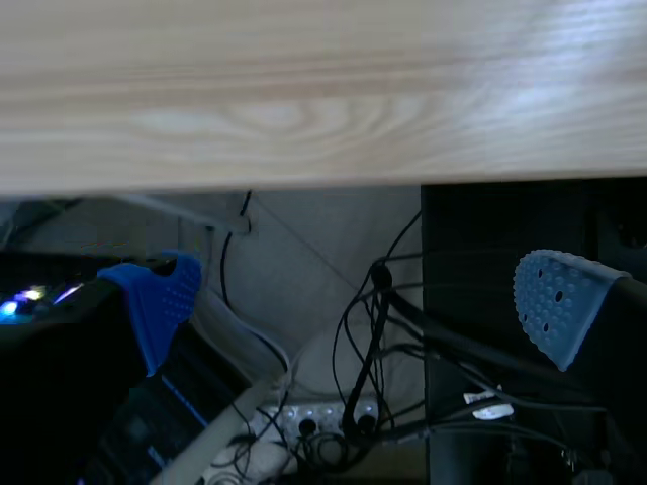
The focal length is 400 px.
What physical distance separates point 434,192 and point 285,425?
66.9 cm

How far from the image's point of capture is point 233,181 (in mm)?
179

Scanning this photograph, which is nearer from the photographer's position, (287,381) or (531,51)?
(531,51)

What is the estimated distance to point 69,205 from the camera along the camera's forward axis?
97.8 centimetres

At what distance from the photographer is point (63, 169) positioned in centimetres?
18.7

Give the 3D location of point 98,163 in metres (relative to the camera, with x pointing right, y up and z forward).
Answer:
(-0.107, 0.041, 0.186)

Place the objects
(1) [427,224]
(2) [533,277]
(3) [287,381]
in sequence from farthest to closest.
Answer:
(3) [287,381] → (1) [427,224] → (2) [533,277]

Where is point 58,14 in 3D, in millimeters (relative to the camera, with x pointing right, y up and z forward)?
(-130, 115, 190)

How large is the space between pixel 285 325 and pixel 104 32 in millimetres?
770

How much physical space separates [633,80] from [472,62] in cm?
6.6

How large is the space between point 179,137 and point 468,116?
12.9 cm

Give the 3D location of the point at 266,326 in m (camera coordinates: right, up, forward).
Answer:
(-0.138, -0.174, 0.912)

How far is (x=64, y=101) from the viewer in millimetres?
188

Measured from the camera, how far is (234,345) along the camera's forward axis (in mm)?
912

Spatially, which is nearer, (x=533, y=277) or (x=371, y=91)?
(x=533, y=277)

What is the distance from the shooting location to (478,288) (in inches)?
15.13

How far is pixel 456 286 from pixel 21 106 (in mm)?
353

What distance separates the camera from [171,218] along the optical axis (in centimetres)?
94.7

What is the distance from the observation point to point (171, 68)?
184 mm

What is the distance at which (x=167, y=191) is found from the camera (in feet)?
0.62

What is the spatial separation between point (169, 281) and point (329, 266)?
31.67 inches

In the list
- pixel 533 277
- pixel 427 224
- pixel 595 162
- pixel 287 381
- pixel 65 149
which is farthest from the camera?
pixel 287 381

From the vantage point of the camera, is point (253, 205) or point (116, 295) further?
point (253, 205)
